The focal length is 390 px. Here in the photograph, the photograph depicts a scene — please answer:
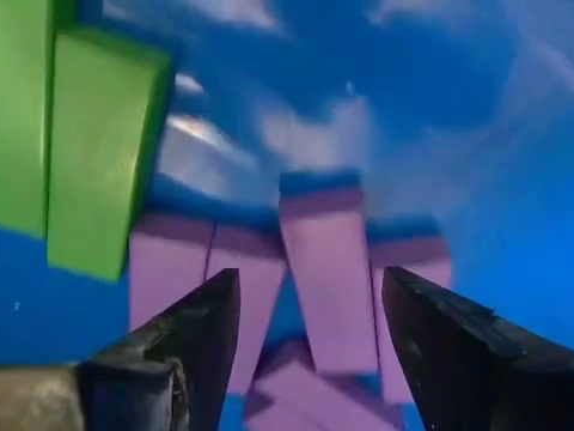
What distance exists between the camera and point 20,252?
6.10 inches

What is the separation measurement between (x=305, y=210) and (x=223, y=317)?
55 mm

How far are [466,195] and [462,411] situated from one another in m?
0.076

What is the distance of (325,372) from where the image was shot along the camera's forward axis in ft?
0.536

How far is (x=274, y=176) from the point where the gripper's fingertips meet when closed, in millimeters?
40

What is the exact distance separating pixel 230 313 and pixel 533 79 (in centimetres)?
10.0

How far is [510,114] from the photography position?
112mm

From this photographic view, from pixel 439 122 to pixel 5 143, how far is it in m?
0.129

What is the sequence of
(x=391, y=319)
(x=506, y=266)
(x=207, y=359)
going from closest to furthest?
(x=207, y=359), (x=391, y=319), (x=506, y=266)

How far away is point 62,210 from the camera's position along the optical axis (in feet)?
0.410

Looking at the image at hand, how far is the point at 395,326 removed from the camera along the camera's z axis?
9.8cm

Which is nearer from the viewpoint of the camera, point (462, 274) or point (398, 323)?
point (398, 323)

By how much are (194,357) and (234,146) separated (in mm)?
74

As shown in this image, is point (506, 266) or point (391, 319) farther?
point (506, 266)

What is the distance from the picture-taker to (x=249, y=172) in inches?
5.06

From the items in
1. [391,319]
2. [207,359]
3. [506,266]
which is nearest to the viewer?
[207,359]

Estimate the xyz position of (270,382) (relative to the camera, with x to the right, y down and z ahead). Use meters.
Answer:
(-0.007, 0.071, 0.165)

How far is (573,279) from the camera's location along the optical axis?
0.467ft

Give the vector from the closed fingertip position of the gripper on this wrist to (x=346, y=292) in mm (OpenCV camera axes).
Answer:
(13, 8, 29)

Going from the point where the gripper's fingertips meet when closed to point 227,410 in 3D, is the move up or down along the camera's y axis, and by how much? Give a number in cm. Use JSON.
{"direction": "down", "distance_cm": 8.3}

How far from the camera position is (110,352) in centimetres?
6.0

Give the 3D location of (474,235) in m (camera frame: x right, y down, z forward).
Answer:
(0.065, 0.007, 0.135)

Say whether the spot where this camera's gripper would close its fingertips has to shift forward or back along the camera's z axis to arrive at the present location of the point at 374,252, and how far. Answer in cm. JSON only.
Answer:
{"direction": "forward", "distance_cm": 2.8}

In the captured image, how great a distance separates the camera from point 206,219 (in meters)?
0.141

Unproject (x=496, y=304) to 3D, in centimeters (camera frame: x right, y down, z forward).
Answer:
(8.3, 3.5, 15.3)

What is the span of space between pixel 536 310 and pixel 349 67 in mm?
120
